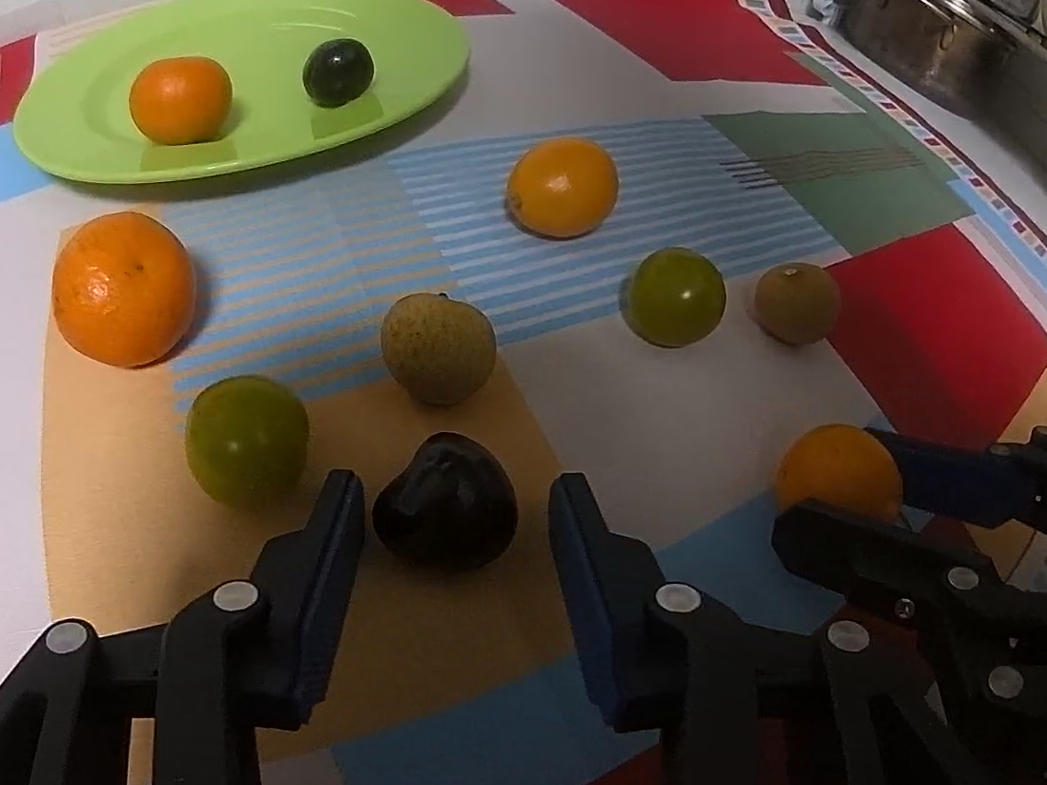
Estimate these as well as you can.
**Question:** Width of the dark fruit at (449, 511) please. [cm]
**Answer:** 2.5 centimetres

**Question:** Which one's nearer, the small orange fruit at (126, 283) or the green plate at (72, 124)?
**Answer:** the small orange fruit

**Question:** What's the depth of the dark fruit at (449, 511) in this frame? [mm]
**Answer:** 106 millimetres

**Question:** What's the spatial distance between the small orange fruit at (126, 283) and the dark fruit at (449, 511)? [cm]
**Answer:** 9.2 centimetres

